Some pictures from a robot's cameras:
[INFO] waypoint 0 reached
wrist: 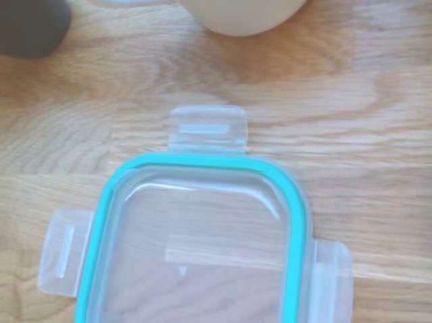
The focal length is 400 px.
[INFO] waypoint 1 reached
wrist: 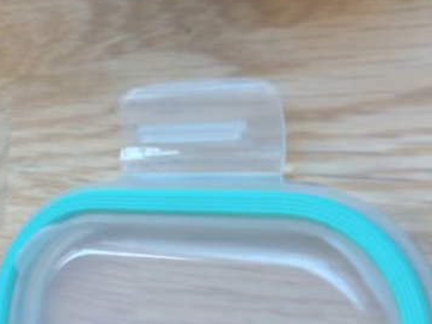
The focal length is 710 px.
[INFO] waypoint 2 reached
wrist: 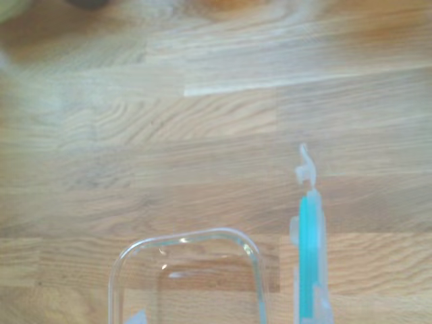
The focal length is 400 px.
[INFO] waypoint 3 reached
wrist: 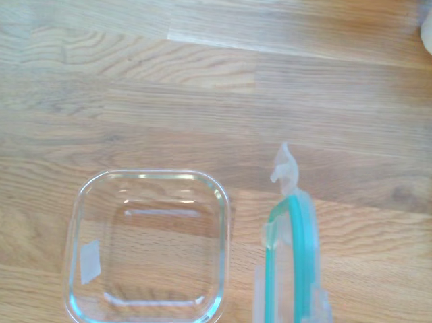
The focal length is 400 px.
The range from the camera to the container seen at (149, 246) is 37.3 centimeters.
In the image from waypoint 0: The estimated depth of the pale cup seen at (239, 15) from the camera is 21.6 centimeters.
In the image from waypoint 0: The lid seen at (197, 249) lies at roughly 22.0 centimeters from the camera.
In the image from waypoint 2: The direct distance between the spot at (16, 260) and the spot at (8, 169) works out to 10.9 centimeters.
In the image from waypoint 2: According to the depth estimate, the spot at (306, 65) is 40.4 centimeters from the camera.
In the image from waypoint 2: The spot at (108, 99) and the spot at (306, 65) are 22.2 centimeters apart.
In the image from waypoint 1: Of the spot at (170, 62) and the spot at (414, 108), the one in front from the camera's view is the spot at (414, 108).
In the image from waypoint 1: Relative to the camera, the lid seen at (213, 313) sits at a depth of 18.7 centimeters.
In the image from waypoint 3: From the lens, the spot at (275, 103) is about 41.3 centimeters away.
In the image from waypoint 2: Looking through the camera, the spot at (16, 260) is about 42.7 centimeters away.
